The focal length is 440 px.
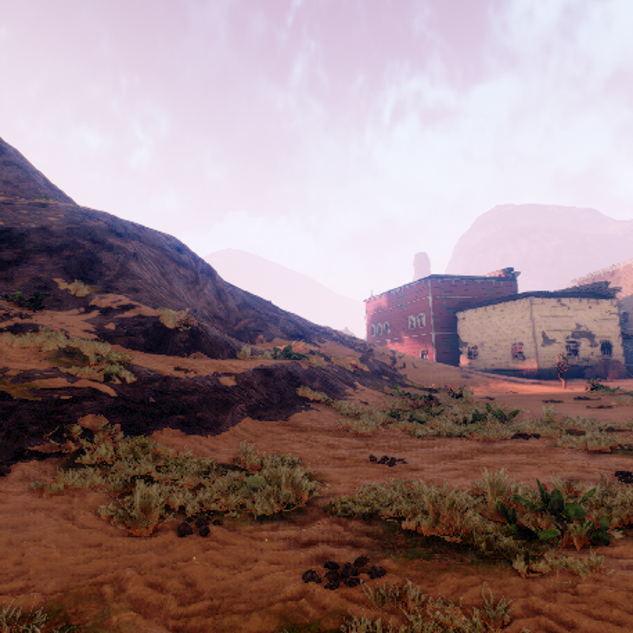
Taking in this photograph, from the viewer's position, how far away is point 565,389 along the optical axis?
77.0ft

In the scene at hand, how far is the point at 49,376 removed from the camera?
746 centimetres

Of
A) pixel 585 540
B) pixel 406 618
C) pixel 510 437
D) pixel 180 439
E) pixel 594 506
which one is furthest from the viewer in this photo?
pixel 510 437

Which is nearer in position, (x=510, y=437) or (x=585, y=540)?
(x=585, y=540)

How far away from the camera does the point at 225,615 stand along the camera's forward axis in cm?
272

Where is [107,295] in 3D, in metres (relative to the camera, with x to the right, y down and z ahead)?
(-6.87, -0.67, 14.37)

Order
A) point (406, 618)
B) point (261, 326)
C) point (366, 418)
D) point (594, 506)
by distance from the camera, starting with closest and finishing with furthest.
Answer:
1. point (406, 618)
2. point (594, 506)
3. point (366, 418)
4. point (261, 326)

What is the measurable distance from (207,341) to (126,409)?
21.3 feet

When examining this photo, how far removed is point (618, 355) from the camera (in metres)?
40.9

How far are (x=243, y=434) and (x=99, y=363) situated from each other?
10.4 ft

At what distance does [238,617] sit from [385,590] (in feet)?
3.20

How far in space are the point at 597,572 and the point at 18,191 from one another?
3466 centimetres

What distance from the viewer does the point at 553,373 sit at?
38298mm

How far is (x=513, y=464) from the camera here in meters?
6.65

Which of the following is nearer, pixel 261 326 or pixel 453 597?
pixel 453 597

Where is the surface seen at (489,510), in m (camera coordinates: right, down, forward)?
(1.64, 1.85, 4.30)

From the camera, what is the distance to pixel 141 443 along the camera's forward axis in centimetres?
661

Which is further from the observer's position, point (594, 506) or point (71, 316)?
point (71, 316)

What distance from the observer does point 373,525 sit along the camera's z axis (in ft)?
13.9

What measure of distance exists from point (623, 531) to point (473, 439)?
4.99 m

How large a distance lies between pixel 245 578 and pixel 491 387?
83.9 feet

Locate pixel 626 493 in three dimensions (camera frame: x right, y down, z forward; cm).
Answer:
(310, 178, 456)

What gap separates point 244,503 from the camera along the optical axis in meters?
4.85
